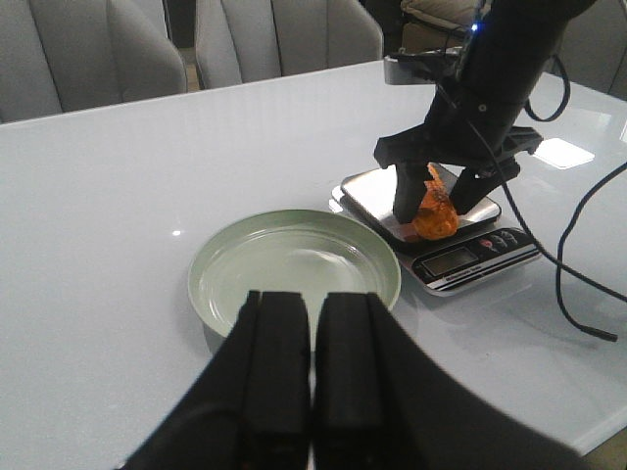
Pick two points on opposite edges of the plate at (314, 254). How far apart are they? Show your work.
Physical span ≈ 19.7 cm
Edge pixels: (192, 264), (399, 289)
Apparent span = √((399 − 192)² + (289 − 264)²) = 209 px
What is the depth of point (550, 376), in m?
0.39
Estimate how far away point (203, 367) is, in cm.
39.4
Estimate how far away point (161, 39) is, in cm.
105.8
